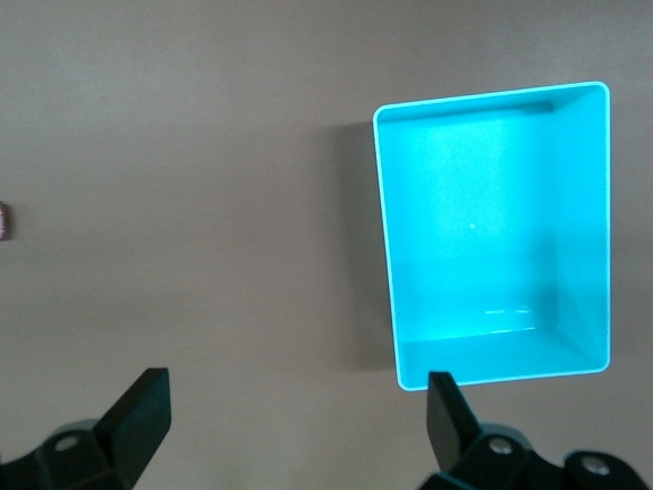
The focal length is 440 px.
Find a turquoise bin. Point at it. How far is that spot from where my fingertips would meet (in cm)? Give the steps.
Where the fingertips would meet: at (302, 379), depth ≈ 16.4 cm
Turquoise bin: at (495, 178), depth ≈ 55.1 cm
Ahead = object depth − fingertip depth = 55.1 − 16.4 = 38.7 cm
Right of the fingertips ≈ 21.7 cm
Down from the fingertips ≈ -11.1 cm
Total distance = √(ahead² + right² + down²) = √(38.7² + 21.7² + (-11.1)²) = 45.7 cm
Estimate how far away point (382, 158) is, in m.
0.55
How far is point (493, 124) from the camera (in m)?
0.54
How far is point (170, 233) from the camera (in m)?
0.57
